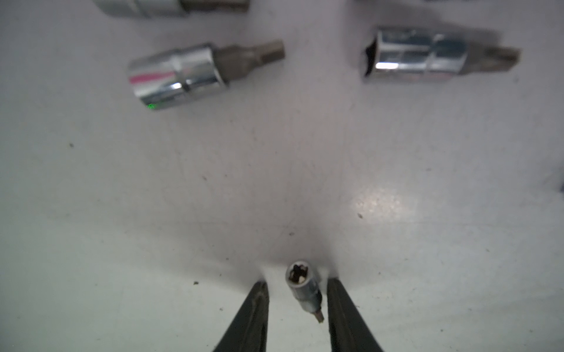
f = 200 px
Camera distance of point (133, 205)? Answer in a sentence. Point (133, 205) lies at roughly 2.9 in from the camera.
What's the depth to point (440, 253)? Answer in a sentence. Point (440, 253) lies at roughly 3.2 in from the camera.
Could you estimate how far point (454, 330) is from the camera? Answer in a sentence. The z-distance from the camera to point (454, 330) is 4.2 in.
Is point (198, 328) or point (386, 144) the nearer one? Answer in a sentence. Weighing point (198, 328) against point (386, 144) for camera distance, the nearer is point (386, 144).
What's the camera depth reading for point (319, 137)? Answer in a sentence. Point (319, 137) sits 2.4 in from the camera.
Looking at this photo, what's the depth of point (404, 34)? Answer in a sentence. The estimated depth of point (404, 34) from the camera is 1.8 in.
